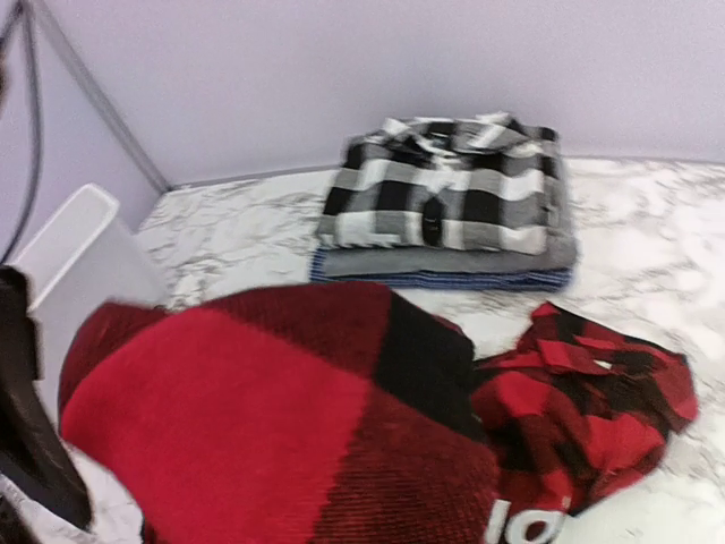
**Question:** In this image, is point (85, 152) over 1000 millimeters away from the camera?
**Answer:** Nope

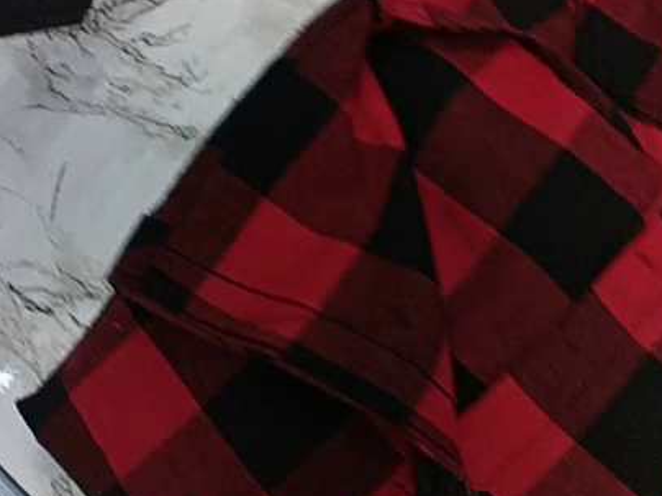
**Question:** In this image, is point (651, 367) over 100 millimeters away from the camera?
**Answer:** Yep

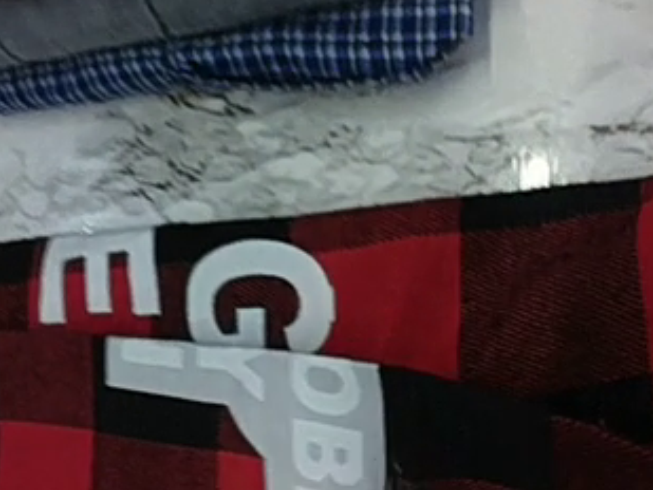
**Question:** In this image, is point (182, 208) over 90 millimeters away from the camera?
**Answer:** Yep

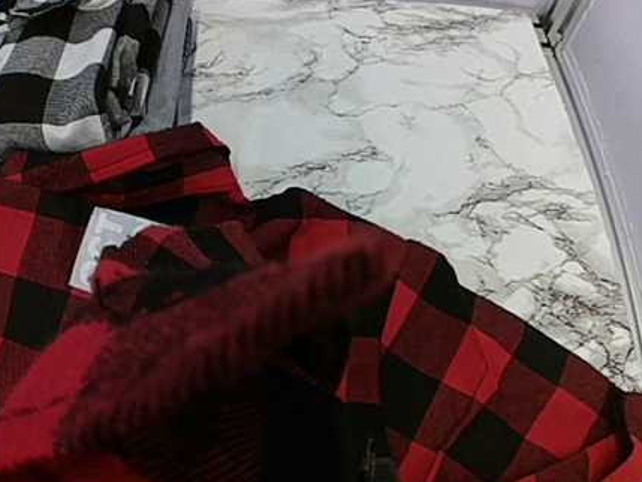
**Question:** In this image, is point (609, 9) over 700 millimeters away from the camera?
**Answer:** Nope

